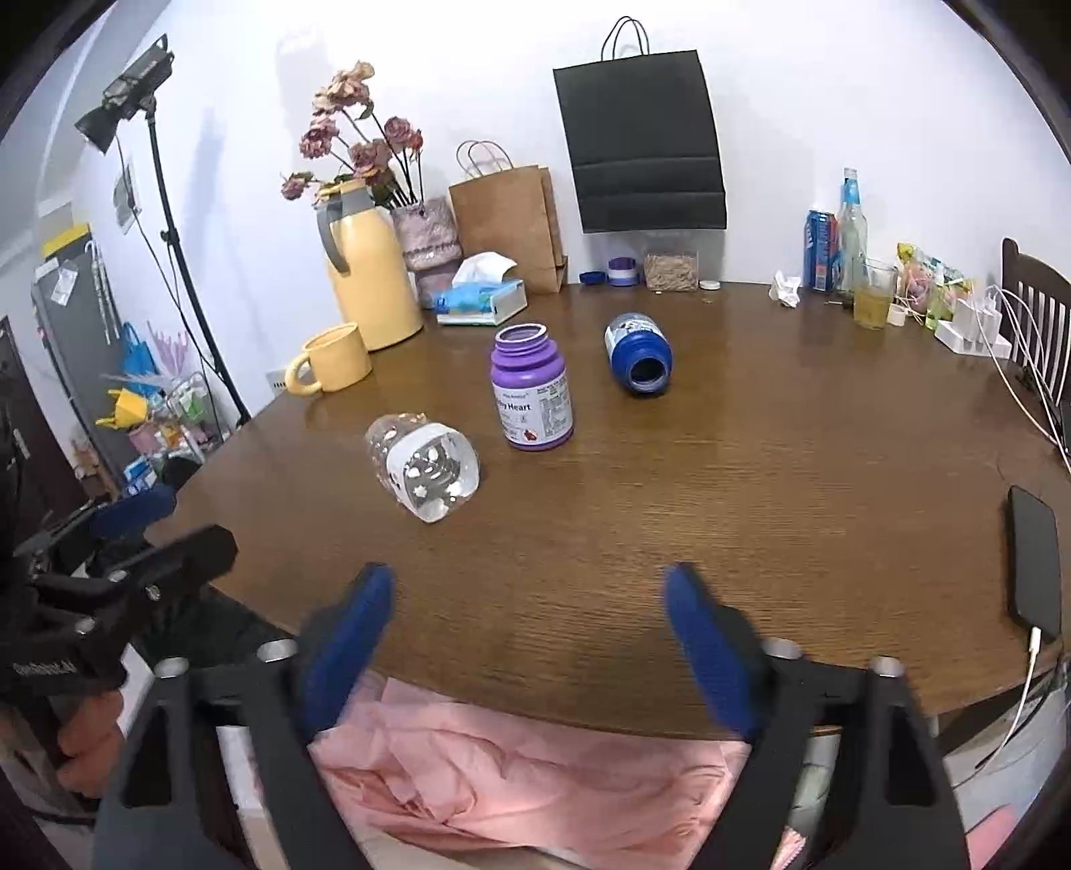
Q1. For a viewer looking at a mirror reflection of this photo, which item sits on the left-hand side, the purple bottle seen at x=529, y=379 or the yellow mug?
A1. The purple bottle

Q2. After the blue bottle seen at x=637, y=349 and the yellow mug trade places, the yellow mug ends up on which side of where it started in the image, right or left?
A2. Right

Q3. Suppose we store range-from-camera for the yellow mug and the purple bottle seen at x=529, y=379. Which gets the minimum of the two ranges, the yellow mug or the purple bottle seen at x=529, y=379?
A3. The purple bottle

